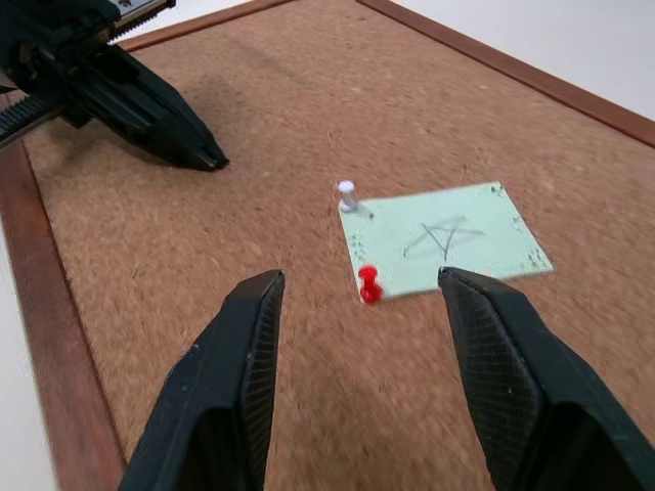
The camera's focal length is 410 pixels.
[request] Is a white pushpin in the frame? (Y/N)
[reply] Y.
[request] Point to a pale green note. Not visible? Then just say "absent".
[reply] (445, 240)
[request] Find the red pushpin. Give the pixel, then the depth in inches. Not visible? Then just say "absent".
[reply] (368, 285), 6.0 in
